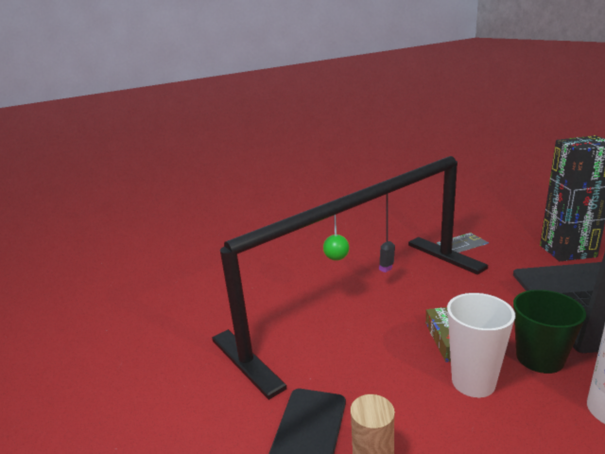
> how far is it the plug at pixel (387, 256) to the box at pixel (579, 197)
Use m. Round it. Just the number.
0.35
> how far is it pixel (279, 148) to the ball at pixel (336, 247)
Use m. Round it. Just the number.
1.05
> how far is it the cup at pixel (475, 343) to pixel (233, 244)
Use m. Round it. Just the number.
0.31
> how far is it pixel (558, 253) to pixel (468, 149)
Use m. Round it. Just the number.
0.69
